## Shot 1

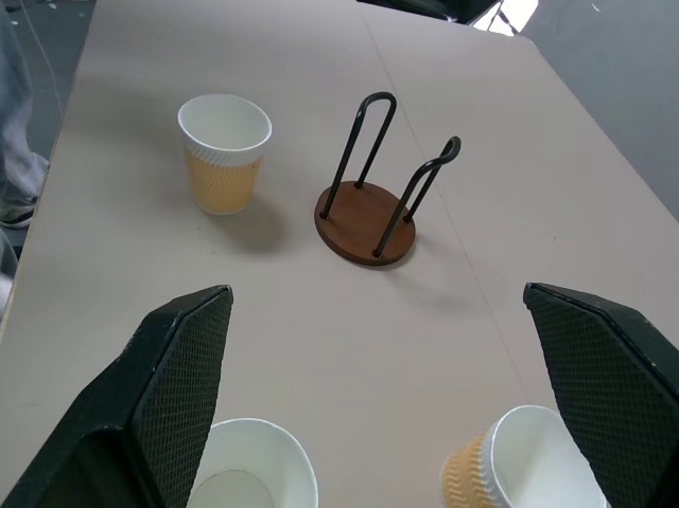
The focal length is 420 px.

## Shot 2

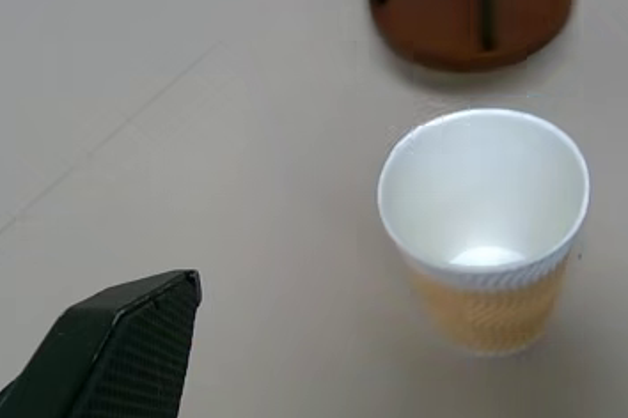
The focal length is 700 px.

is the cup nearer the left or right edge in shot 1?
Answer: left
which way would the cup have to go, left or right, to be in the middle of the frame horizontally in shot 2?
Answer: left
